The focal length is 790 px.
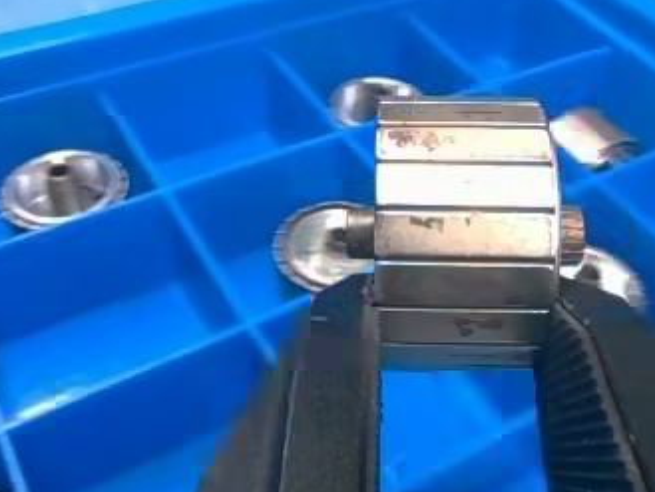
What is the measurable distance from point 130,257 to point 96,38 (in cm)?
6.6

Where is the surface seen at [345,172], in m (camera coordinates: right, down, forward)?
(0.006, -0.023, 0.239)

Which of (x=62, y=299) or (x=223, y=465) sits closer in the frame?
(x=223, y=465)

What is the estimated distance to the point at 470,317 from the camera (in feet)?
0.310

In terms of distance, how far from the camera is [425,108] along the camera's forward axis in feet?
0.329

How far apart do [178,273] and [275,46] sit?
0.279 feet

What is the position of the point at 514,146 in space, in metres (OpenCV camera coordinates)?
(0.023, -0.012, 0.095)

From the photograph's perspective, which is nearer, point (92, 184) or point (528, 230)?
point (528, 230)

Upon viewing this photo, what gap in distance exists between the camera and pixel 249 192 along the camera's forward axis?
22.8 cm

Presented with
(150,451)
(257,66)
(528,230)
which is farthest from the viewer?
(257,66)

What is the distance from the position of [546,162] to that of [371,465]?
0.149 ft

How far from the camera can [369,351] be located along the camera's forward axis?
0.272 ft

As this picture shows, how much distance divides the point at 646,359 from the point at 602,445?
0.011 metres

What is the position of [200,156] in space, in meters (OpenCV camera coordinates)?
(-0.043, -0.031, 0.268)

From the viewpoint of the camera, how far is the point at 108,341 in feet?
0.721

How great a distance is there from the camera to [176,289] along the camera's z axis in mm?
234

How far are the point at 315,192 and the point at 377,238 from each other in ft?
0.489

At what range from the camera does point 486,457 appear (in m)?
0.171

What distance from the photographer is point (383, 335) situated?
3.87 inches

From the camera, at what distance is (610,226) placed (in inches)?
8.72

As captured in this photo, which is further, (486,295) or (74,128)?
(74,128)

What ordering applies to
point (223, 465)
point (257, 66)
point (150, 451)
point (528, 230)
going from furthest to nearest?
point (257, 66)
point (150, 451)
point (528, 230)
point (223, 465)

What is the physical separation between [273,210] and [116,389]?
8.1cm
